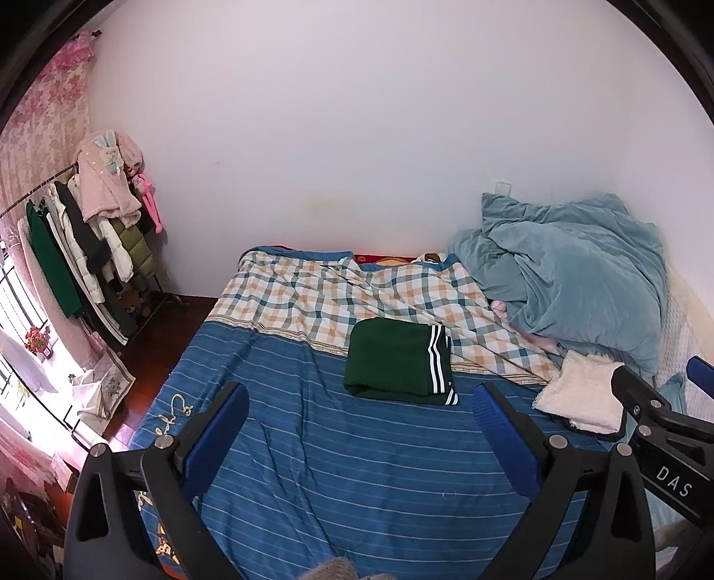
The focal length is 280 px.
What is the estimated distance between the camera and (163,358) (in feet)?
4.53

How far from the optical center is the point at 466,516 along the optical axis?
470 mm

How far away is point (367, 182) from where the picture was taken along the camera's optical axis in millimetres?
1140

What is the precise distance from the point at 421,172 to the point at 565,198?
29.62 inches

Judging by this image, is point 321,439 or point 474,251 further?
point 474,251

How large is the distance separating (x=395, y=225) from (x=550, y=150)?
0.86 meters

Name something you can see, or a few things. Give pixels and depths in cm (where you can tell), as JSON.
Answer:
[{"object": "folded white fluffy cloth", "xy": [580, 393], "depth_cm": 60.8}, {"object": "rumpled teal duvet", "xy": [576, 272], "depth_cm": 66.5}, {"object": "blue striped sheet", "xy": [357, 455], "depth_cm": 63.0}, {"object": "clothes rack", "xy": [89, 250]}]

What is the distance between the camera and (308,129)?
100.9cm

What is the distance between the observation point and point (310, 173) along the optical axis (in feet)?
3.75

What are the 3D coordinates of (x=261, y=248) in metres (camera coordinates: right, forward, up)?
(-0.515, 1.354, 0.285)

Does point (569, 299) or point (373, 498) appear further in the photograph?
point (569, 299)

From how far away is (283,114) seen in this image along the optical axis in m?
0.97

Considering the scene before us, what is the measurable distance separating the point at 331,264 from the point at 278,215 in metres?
0.38

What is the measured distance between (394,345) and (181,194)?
1.43 meters

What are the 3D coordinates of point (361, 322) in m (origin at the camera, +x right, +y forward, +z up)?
(0.006, 0.920, -0.066)

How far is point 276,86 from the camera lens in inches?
34.70

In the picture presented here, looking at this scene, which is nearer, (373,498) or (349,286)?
(373,498)

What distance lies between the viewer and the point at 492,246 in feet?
3.39
